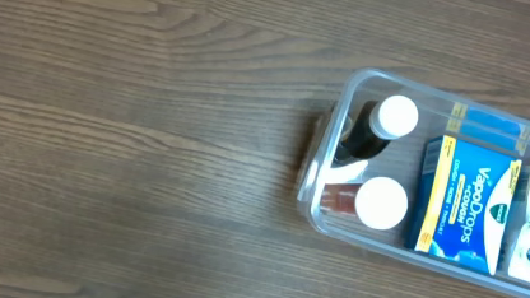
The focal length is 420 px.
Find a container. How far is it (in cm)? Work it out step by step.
Location: (464, 120)
Endpoints: (457, 277), (510, 115)
Size in pixels = √((510 − 457)² + (277 − 115)²) = 170 px
Physical size ≈ 14.5 cm
Distance = focal length × physical size / size in pixels = 420 × 14.5 / 170 = 35.8 cm
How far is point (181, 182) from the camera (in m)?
0.402
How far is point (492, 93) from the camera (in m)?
0.425
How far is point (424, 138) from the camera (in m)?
0.418
